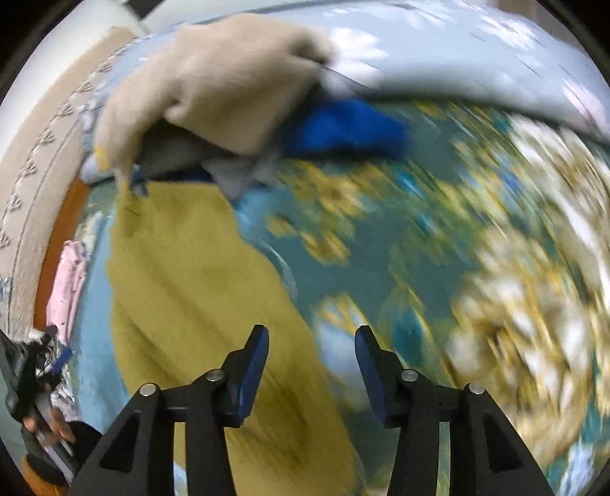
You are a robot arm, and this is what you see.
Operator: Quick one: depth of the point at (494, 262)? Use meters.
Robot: approx. 0.160 meters
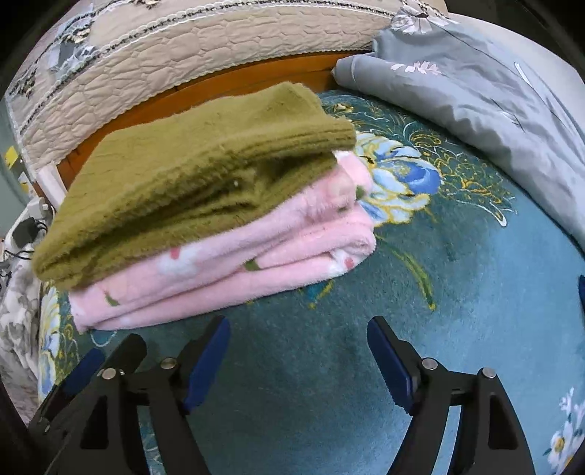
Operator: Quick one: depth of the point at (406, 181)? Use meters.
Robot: approx. 0.232 meters
